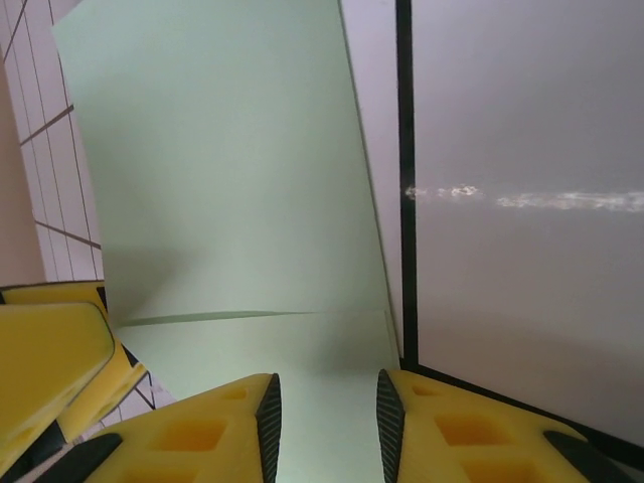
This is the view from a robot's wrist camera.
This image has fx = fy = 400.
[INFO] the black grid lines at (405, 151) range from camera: 0.083m
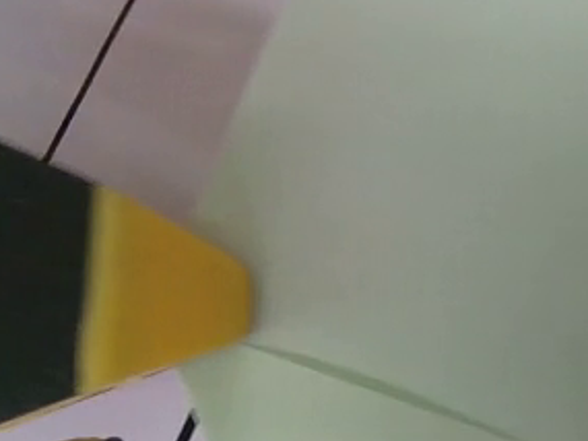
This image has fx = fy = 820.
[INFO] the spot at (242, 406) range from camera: 0.207m
